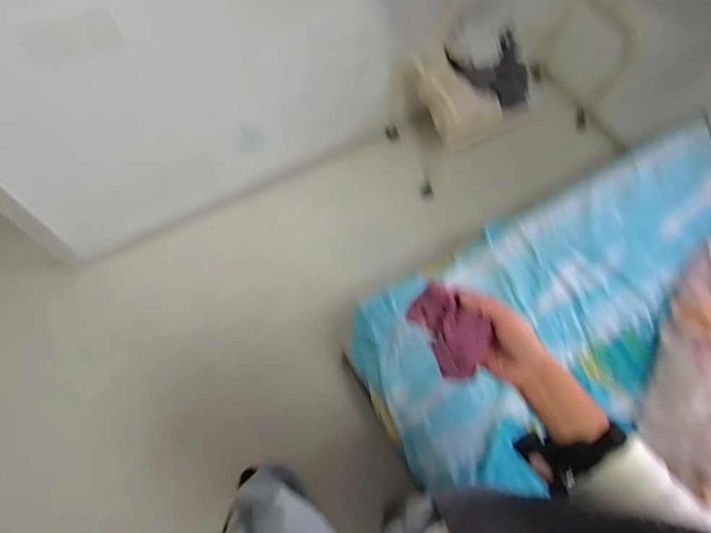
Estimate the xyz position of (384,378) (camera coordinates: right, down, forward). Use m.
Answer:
(0.061, 0.240, 0.943)

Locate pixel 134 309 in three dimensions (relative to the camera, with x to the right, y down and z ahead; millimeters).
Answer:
(-777, 151, 1537)

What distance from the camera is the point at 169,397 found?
1.607 meters

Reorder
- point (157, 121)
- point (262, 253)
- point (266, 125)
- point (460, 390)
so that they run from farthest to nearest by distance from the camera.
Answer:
point (262, 253)
point (266, 125)
point (157, 121)
point (460, 390)

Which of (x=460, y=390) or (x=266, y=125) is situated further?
(x=266, y=125)

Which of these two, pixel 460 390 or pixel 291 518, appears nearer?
pixel 291 518

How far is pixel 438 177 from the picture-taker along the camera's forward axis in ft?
5.367

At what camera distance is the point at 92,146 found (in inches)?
47.39

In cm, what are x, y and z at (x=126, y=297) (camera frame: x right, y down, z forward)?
(-79.3, 10.6, 151.4)

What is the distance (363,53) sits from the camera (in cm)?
140.3

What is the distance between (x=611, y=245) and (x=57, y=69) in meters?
1.384

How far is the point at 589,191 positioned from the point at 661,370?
0.478 meters

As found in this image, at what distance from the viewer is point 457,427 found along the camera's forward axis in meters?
0.884

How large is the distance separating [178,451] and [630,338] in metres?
1.482

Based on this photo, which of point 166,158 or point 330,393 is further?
point 330,393

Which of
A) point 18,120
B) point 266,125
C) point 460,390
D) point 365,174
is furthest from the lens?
point 365,174

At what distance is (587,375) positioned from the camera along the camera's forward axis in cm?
93.8

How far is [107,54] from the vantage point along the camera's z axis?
109.2 cm

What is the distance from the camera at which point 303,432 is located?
181.4 cm

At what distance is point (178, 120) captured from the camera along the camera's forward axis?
4.368 ft

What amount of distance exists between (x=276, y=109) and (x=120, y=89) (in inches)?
18.63

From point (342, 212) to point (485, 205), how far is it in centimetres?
58.4

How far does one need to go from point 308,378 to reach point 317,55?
1.232 m
